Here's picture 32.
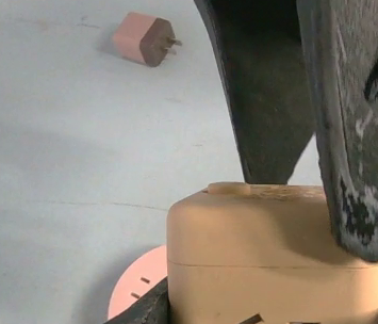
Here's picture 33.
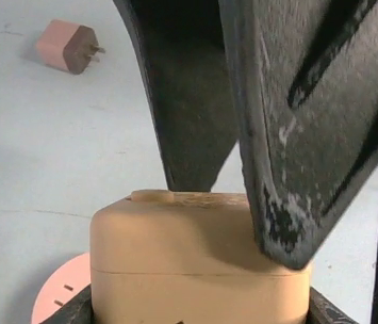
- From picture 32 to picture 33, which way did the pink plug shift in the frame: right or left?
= left
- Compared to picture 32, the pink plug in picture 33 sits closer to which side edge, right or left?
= left
